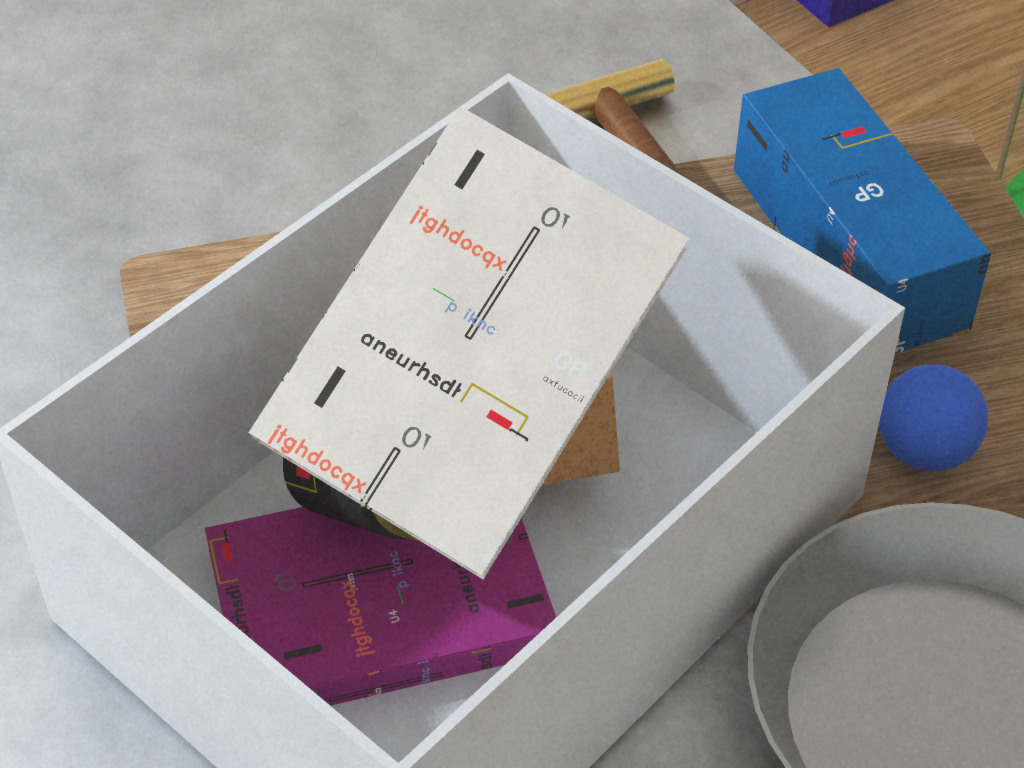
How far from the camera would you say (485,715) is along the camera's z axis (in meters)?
0.901

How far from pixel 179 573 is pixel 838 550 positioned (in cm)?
39.3

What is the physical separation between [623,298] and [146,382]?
0.891 ft

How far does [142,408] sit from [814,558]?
15.65 inches

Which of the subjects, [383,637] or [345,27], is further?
[345,27]

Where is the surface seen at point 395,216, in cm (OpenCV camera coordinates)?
(-6.4, -9.2, 104.0)

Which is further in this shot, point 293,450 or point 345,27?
point 345,27

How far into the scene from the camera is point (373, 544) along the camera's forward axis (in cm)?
112.6

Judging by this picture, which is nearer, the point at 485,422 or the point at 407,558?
the point at 485,422

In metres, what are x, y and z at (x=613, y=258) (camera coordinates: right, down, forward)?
(0.055, -0.068, 1.031)

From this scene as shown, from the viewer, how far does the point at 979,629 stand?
1116mm

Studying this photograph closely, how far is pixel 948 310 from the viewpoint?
1250 mm

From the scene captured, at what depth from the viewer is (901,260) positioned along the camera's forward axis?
1.218m

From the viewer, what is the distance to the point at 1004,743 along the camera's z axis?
1066 mm

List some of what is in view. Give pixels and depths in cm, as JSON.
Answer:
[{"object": "box", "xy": [860, 201], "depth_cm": 125.4}, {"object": "ball", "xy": [933, 417], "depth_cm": 114.9}]

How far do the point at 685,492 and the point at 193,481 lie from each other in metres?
0.303

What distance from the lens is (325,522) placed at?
1.137 meters

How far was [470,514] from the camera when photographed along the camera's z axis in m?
1.005
